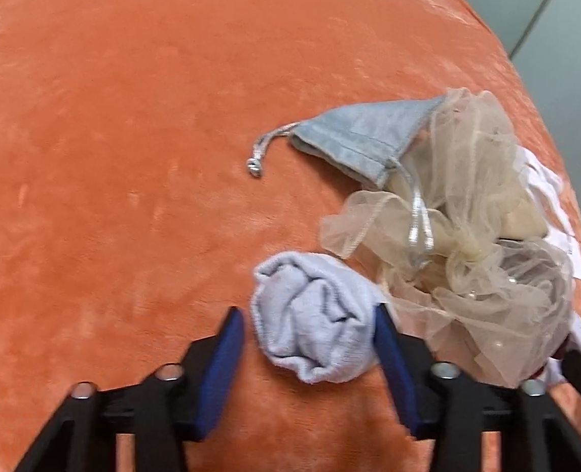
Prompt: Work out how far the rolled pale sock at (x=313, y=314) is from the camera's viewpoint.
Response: Somewhere near 10.4 cm.

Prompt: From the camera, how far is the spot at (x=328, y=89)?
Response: It's about 23.1 cm away.

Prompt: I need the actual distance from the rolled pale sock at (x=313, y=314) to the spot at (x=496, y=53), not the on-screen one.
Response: Somewhere around 65.5 cm.

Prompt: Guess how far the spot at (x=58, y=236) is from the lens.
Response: Looks like 13.1 cm.

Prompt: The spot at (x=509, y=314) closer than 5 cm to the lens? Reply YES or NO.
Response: NO.

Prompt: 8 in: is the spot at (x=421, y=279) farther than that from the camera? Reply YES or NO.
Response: NO.

